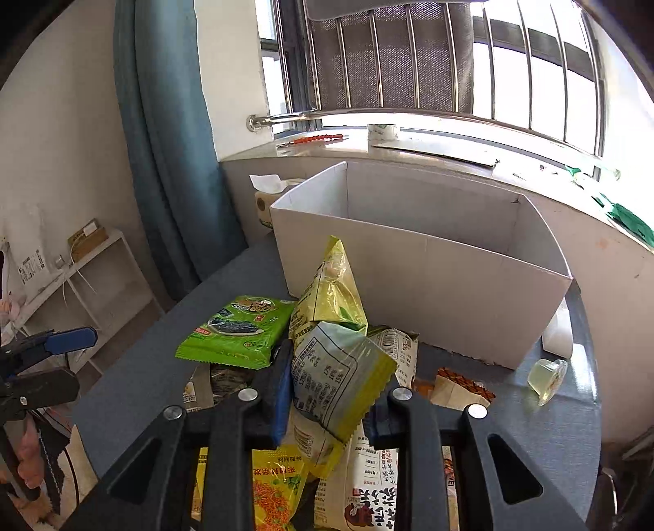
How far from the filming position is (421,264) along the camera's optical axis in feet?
0.606

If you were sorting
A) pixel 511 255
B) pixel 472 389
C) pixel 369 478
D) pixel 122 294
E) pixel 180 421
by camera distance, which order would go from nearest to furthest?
1. pixel 180 421
2. pixel 369 478
3. pixel 472 389
4. pixel 511 255
5. pixel 122 294

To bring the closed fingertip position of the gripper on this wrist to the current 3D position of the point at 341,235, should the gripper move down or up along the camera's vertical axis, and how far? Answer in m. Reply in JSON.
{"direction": "up", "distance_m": 0.077}

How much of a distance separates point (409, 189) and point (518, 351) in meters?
0.268

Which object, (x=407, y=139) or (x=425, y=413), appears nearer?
(x=425, y=413)

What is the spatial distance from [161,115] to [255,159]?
0.914 ft

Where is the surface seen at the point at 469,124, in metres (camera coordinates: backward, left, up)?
(-0.596, -0.479, 0.515)

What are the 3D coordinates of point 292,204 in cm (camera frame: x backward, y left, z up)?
(-28.2, 3.4, 9.0)

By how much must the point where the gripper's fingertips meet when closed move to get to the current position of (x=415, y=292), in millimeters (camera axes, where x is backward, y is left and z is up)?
(-73, -77, 28)

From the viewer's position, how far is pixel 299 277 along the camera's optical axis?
0.281 meters

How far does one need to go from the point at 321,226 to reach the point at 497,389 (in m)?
0.228

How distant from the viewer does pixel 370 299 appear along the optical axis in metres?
0.236

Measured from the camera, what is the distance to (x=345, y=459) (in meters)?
0.122

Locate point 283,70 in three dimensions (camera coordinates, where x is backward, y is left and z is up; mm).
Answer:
(-721, 150, 834)

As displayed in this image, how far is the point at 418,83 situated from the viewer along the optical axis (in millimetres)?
573

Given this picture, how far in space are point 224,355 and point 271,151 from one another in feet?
1.978

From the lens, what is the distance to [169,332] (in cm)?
28.3

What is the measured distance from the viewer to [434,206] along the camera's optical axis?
0.334 metres

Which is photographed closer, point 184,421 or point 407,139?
point 184,421

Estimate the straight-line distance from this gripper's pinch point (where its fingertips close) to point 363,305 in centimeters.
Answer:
12.4

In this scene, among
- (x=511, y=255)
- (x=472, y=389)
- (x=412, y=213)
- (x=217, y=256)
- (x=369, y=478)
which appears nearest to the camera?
(x=369, y=478)

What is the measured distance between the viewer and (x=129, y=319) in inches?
29.89

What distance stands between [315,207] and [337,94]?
72.3 cm

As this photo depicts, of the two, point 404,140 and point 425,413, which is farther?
point 404,140

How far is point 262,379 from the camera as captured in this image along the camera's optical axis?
89 millimetres

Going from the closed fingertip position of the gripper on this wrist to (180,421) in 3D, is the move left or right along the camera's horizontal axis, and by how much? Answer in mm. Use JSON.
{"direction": "left", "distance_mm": 46}

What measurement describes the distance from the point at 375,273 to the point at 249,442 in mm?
177
